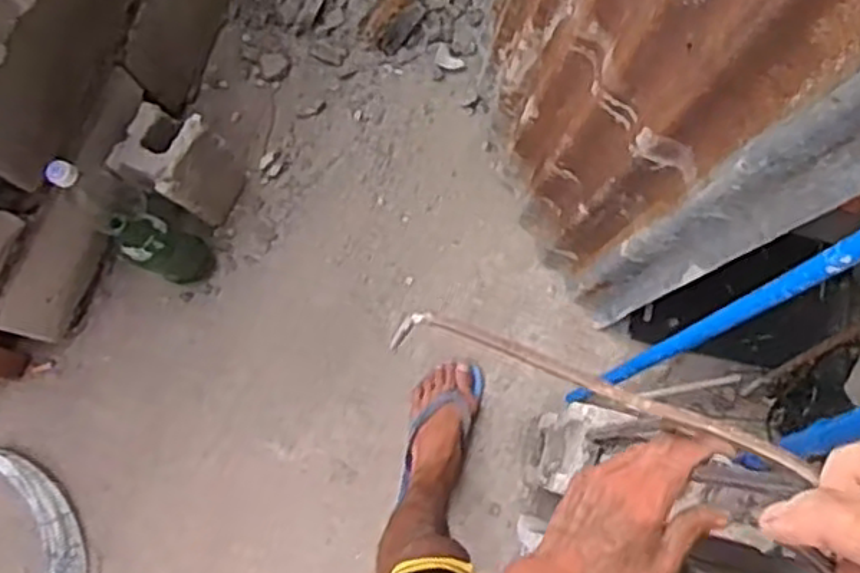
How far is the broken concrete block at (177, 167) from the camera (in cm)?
129.5
